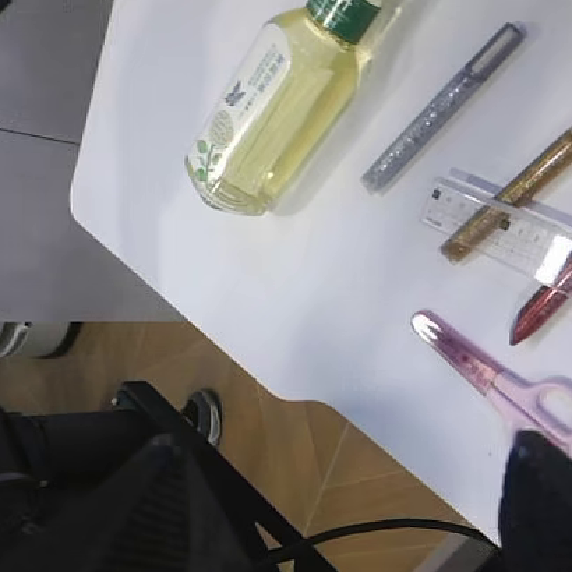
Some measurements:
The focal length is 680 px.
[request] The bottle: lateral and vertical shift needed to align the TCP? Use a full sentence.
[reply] In the plane at right angles to the fingers, the tool must move to align with the bottle by 21 millimeters to the left and 22 millimeters up.
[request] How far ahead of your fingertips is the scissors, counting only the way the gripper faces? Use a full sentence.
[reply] Only counting the approach direction, the scissors are forward of the fingertip plane by 220 millimeters.
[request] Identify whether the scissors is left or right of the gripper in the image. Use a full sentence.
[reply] To bring the tool in line with the scissors, nudge it right.
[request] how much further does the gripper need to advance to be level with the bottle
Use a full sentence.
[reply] Measured along the approach axis, the fingertips are short of the bottle by 356 millimeters.
